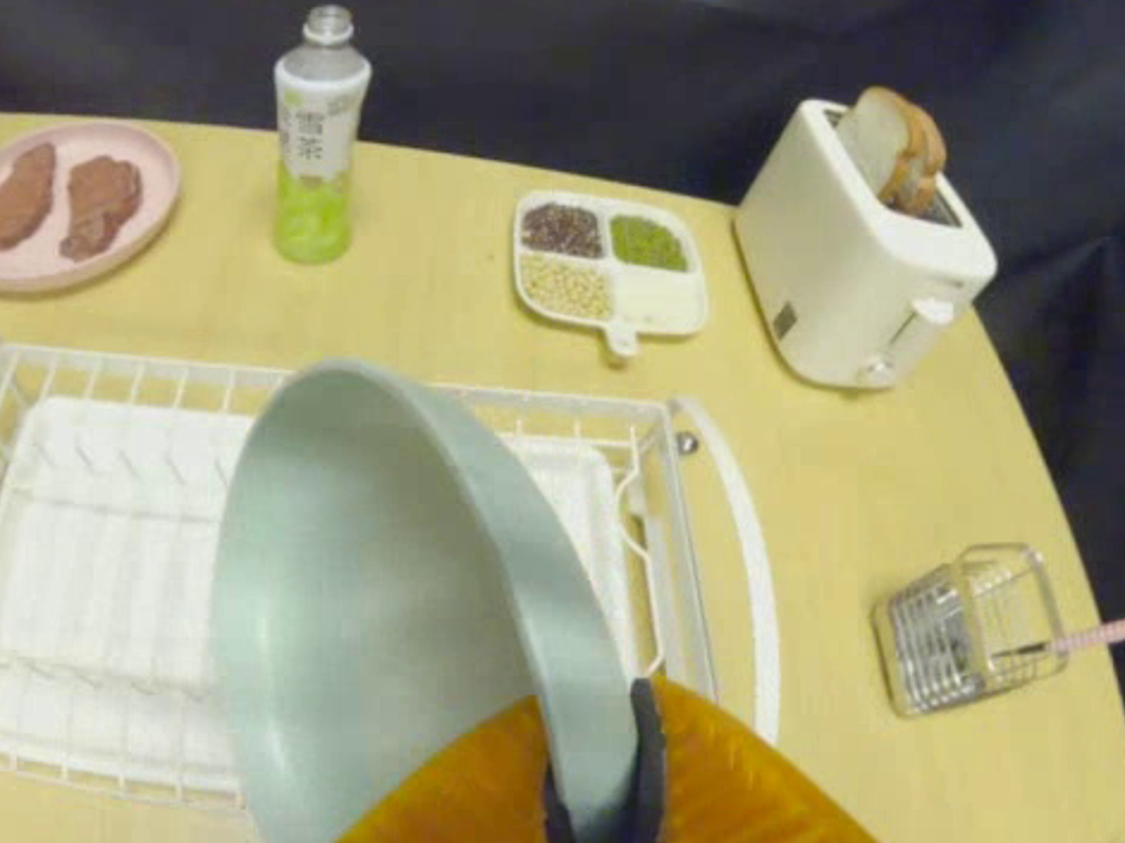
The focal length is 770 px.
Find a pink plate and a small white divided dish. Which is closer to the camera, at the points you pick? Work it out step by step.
Pink plate: at (58, 206), depth ≈ 48.6 cm
Small white divided dish: at (610, 266), depth ≈ 62.4 cm
Compare the depths: 48.6 < 62.4
Answer: pink plate
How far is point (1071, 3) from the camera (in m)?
0.647
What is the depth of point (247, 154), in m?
0.607
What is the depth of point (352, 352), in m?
0.498
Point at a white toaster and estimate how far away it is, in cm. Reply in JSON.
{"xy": [853, 254], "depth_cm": 52.7}
